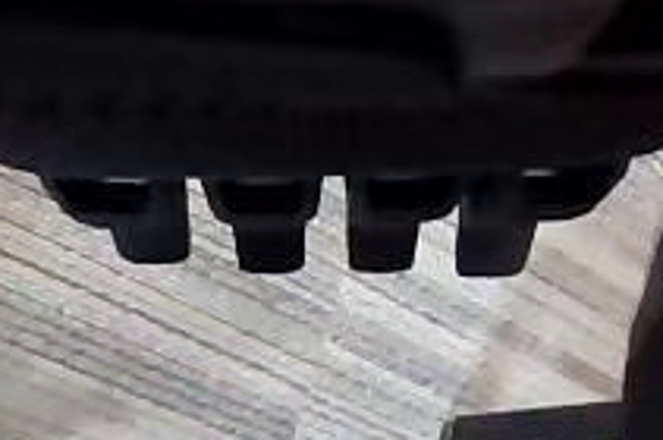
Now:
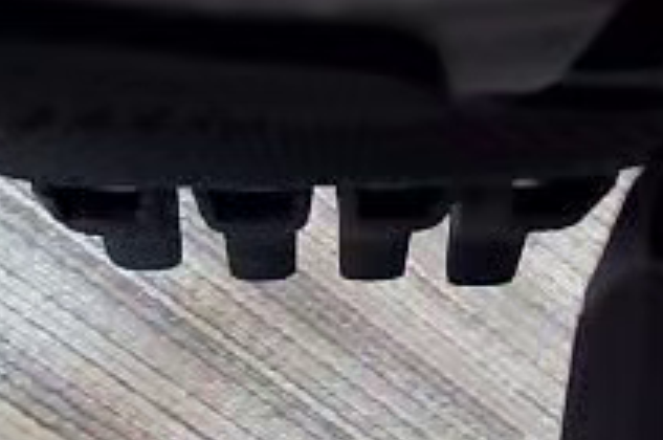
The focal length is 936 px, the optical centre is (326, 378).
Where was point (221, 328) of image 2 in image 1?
hidden
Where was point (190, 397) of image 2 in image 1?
out of view
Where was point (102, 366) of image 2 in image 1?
out of view
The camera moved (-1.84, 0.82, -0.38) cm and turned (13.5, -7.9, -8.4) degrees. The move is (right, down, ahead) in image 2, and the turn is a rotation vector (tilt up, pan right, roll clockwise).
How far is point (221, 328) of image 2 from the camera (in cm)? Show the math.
Match in image 1: hidden, so can't triangulate
Estimated depth ~ 47.7 cm
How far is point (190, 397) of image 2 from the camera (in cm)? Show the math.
Match in image 1: out of view, so can't triangulate
Estimated depth ~ 46.5 cm
